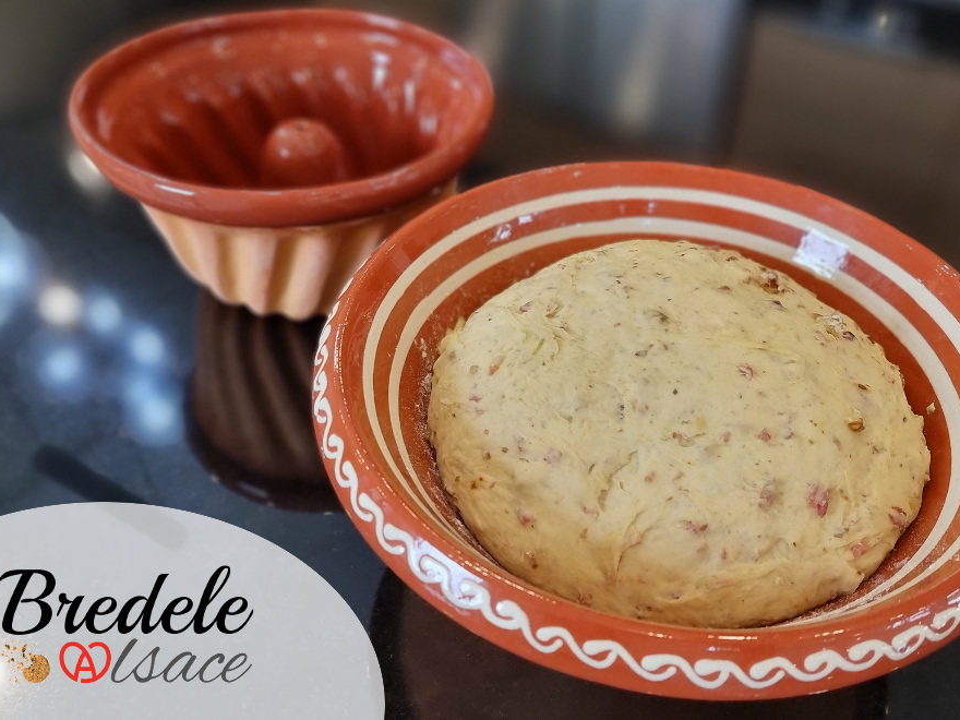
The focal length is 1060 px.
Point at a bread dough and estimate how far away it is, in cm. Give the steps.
Position in the image: (675, 438)
Edge pixels: (432, 385), (921, 487)
Apparent span = √((921 − 432)² + (487 − 385)²) = 500 px
Physical span ≈ 21.0 cm
Distance = focal length × physical span / apparent span = 1060 × 21.0 / 500 = 44.5 cm
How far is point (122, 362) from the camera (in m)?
0.60
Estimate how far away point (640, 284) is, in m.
0.50
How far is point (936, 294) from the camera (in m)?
0.50
